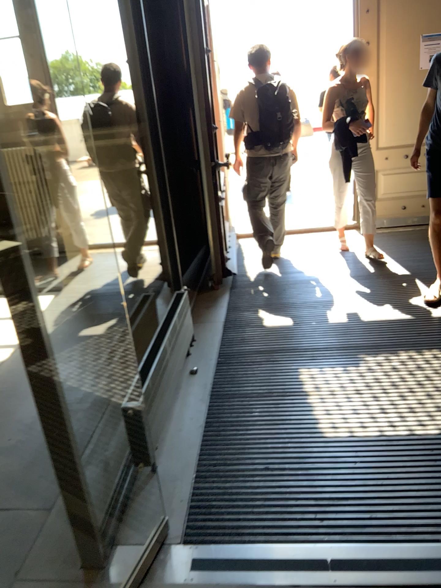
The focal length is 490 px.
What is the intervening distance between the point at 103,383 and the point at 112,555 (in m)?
1.24

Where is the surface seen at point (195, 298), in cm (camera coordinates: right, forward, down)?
(-19, 379, 9)

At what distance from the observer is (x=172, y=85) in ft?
13.8

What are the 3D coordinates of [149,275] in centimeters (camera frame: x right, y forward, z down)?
(-58, 410, -10)

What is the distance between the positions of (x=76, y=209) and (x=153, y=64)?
1.38 m

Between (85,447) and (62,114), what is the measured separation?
259 centimetres

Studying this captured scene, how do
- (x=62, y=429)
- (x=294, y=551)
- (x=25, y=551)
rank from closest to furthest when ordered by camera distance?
(x=62, y=429) < (x=294, y=551) < (x=25, y=551)

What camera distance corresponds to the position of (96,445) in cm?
221

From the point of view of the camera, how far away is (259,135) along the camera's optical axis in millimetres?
3986

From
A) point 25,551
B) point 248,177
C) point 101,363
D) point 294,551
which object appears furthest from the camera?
point 248,177

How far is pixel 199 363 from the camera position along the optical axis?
286 cm

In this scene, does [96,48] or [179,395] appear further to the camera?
[96,48]

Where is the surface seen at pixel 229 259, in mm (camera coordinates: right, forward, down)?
(84, 4051, -231)

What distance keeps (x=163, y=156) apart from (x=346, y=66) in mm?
1685

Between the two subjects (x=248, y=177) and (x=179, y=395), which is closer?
(x=179, y=395)

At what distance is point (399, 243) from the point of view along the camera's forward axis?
177 inches

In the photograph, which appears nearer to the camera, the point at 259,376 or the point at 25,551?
the point at 25,551

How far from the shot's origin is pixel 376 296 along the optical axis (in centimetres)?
350

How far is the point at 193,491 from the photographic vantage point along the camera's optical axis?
1.94m

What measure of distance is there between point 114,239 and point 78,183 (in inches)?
20.3

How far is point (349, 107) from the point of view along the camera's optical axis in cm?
400

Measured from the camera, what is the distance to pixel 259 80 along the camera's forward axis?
3926mm

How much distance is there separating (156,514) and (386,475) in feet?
2.95
